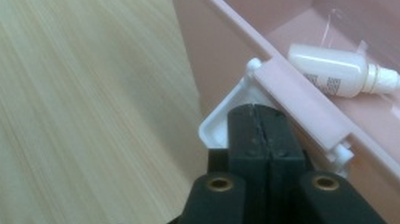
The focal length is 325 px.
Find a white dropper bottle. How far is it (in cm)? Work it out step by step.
Position in the image: (342, 68)
Edge pixels: (345, 97), (352, 53)
Apparent size = sqrt((352 - 345)^2 + (97 - 53)^2) = 45 px
Real size: about 3.0 cm
Depth = focal length * real size / apparent size = 325 * 3.0 / 45 = 21.7 cm
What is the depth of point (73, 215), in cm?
20.8
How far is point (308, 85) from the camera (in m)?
0.093
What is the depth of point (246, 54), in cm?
9.5
